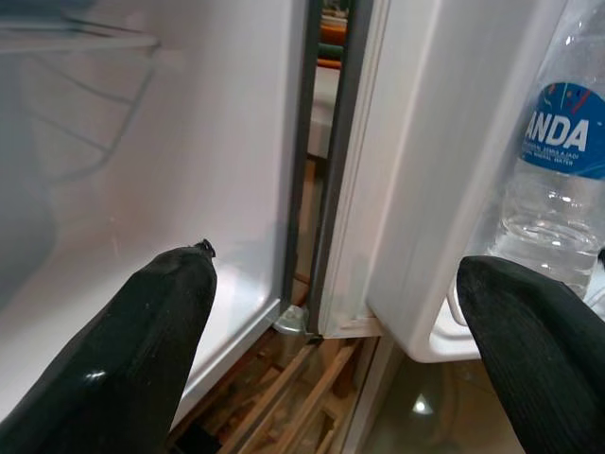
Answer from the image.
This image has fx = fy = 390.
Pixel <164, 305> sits 68 millimetres from the camera.
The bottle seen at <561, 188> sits 216 millimetres from the camera.
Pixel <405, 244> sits 240 millimetres from the camera.
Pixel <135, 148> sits 327 millimetres from the camera.
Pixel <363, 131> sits 225 millimetres from the camera.
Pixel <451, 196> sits 200 millimetres from the camera.
